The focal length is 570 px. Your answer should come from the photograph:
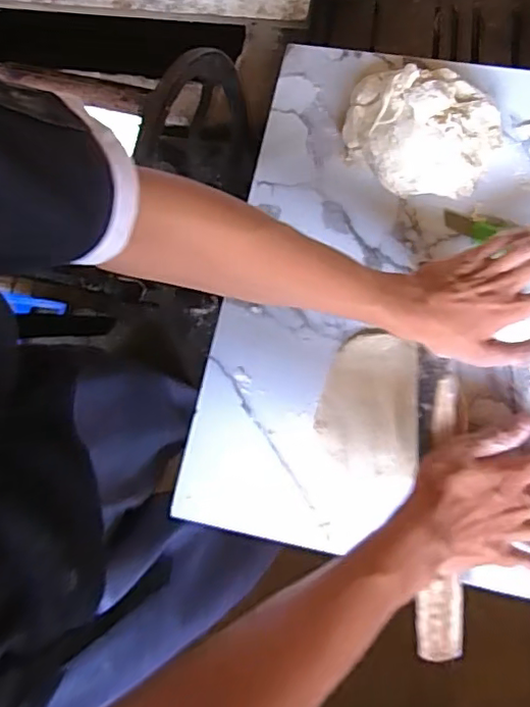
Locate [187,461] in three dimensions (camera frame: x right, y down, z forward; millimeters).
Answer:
(-61, 81, 616)

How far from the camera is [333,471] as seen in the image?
574mm

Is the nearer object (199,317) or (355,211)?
(355,211)

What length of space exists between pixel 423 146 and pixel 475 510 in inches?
12.14

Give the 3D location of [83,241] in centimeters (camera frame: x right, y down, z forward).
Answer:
(-9.3, -6.5, 32.1)

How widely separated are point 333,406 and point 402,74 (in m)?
0.32

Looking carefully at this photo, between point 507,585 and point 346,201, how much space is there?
1.181 ft

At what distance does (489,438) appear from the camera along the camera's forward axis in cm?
50.0

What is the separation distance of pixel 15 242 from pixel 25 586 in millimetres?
291

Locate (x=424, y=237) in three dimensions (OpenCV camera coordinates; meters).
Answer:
(0.165, -0.118, 0.555)

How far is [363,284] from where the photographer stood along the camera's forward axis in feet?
1.46

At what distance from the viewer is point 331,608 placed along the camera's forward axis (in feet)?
1.42

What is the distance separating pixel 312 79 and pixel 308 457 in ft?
1.27

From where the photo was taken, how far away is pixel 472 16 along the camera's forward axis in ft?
2.88

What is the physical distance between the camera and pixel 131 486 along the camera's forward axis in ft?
2.16

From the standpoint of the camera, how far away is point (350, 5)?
916 millimetres

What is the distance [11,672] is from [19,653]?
1.0cm

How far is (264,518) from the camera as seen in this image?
599 millimetres

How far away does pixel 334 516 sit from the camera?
1.889 feet
